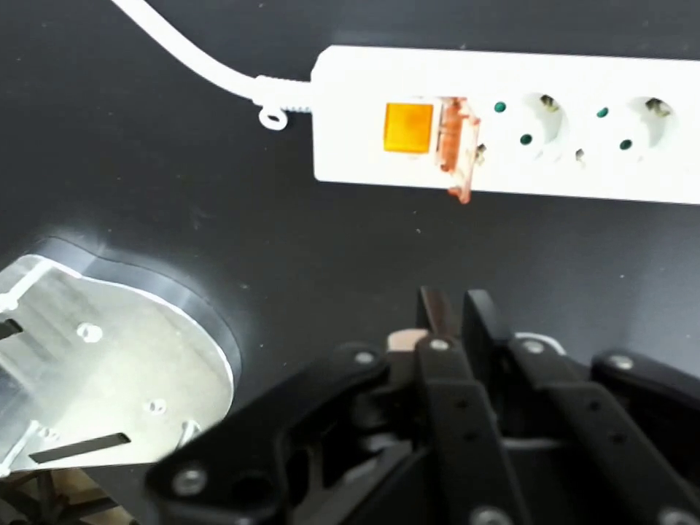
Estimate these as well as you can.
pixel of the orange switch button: 409,128
